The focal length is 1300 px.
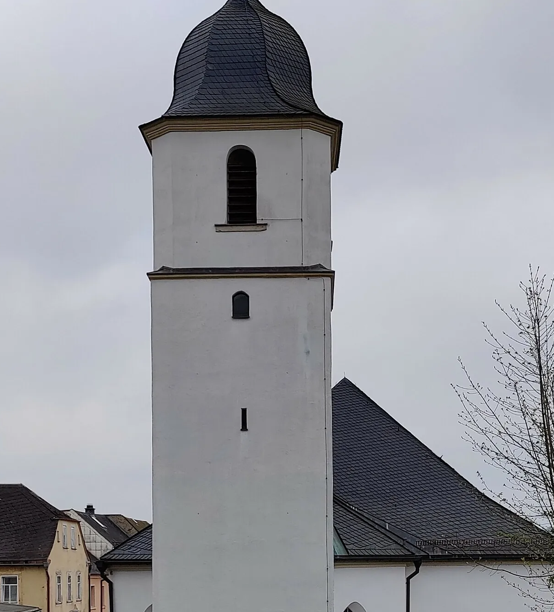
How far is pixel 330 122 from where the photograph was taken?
2455 cm

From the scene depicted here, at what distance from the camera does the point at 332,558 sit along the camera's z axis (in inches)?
914

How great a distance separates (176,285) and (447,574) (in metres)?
8.63

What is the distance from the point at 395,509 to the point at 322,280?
7.34 meters

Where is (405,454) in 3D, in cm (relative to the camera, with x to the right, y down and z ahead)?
(305, 354, 3091)

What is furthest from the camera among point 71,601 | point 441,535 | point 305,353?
point 71,601

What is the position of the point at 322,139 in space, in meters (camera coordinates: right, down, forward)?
(0.86, -3.15, 24.52)

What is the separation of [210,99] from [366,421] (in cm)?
1022

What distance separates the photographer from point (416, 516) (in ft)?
94.4

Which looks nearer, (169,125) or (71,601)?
(169,125)

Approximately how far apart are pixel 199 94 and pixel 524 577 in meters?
11.1

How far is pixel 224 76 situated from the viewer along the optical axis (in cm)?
2502

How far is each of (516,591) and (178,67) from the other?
507 inches

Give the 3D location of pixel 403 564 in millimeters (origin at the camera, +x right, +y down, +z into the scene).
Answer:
(2602, 5307, 26707)

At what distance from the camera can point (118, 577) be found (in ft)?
88.3

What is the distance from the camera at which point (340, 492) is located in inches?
1140

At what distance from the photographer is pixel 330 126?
24.6 metres

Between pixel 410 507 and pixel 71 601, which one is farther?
pixel 71 601

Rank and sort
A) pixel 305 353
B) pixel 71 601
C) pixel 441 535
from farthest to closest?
pixel 71 601, pixel 441 535, pixel 305 353

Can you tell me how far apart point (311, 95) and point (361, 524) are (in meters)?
9.03

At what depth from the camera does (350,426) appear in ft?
102

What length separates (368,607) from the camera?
26.2m

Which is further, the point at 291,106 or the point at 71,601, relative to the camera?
the point at 71,601
